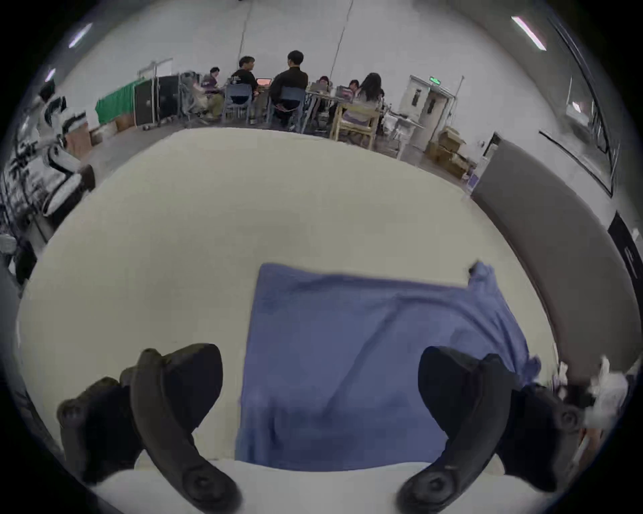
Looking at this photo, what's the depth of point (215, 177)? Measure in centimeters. approx. 48.1 cm
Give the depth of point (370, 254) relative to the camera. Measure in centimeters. approx. 39.8 cm
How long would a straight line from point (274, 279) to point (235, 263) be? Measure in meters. approx. 0.076 m
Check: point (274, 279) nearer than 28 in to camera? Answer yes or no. yes
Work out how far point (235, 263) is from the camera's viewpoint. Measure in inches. approx. 12.3 in
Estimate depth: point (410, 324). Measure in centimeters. approx. 30.5 cm
